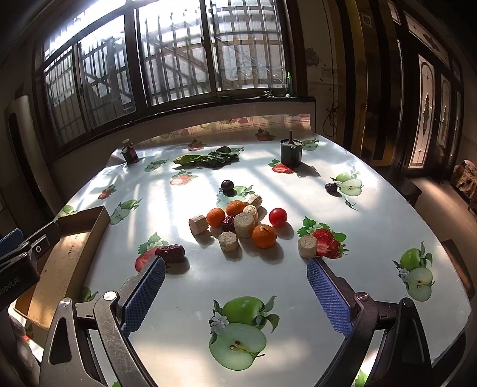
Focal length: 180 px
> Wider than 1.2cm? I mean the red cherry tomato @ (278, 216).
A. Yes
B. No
A
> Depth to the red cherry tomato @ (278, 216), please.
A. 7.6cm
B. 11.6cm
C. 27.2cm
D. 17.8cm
C
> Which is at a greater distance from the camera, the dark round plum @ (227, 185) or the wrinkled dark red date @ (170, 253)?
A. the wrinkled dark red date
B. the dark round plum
B
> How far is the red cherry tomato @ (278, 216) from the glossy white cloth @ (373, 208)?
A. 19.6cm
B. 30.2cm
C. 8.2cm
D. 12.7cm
A
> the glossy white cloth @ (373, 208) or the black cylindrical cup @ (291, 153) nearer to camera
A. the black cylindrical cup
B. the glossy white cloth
B
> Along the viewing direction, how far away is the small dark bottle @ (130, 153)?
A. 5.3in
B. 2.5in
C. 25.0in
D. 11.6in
C
